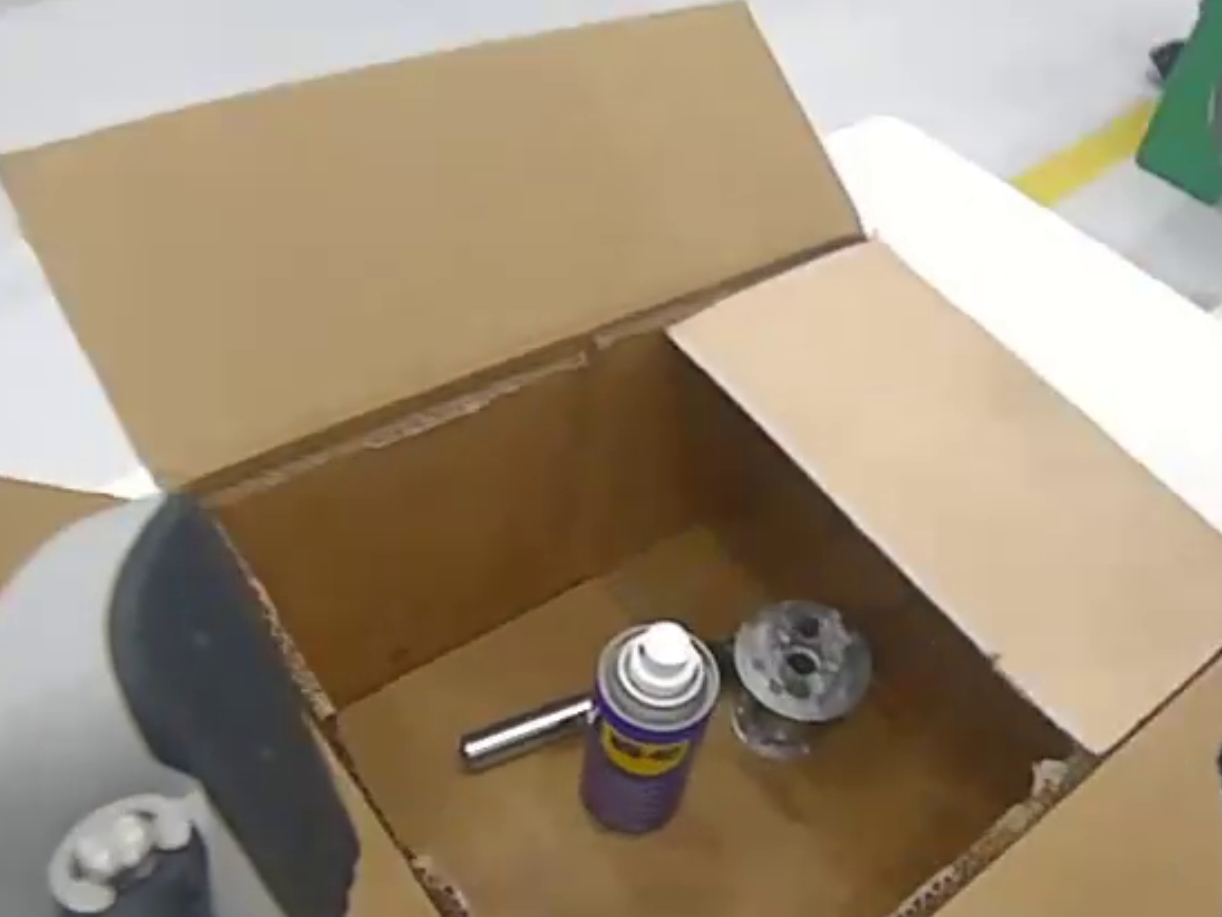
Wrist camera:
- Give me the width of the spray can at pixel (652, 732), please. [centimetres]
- 4.2 centimetres, roughly.
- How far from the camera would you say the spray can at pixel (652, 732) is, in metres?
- The camera is 0.377 metres from the spray can at pixel (652, 732).
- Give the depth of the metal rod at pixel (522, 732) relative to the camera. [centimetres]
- 46.0 centimetres.
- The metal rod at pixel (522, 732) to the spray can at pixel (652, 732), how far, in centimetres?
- I get 10.6 centimetres.
